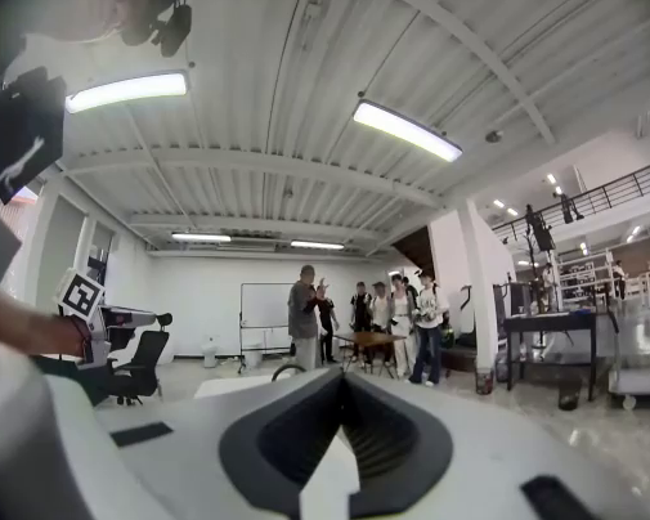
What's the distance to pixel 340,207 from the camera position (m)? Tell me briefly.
Looks like 3.44 metres.

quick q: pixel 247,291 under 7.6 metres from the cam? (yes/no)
yes

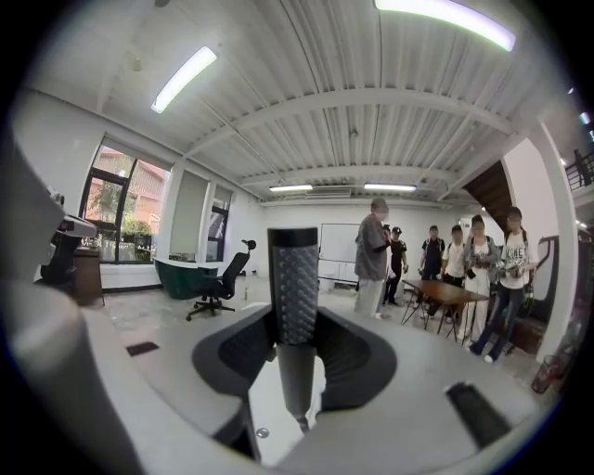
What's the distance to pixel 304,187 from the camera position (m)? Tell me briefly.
Looks like 3.35 metres.

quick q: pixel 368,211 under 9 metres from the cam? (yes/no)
yes

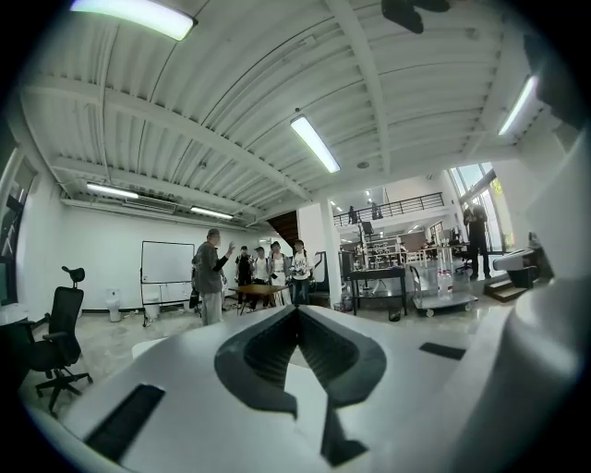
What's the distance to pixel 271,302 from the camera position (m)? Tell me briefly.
Looks like 3.40 metres.

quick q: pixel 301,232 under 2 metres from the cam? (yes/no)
no

